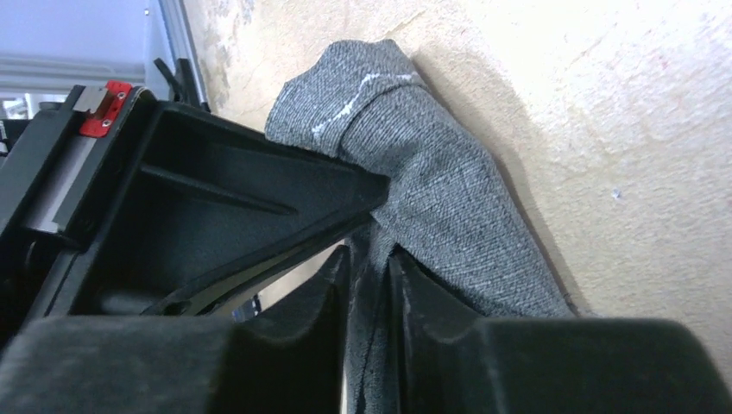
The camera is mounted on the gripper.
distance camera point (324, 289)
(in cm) 9.7
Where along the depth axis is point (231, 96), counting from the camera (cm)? 31.6
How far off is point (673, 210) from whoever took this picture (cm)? 8.2
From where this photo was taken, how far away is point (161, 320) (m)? 0.035
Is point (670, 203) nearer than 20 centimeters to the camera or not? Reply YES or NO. YES.
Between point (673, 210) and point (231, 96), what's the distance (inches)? 12.4
